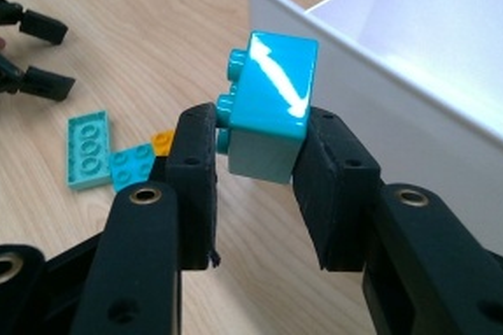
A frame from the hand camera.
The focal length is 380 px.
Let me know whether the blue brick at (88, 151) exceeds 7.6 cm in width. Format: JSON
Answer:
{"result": false}
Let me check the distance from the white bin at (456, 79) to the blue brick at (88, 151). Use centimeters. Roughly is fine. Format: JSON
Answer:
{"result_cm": 29}
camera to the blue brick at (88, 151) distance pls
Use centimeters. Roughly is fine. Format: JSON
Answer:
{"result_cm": 29}
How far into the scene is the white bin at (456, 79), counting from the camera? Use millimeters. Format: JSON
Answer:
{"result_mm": 300}
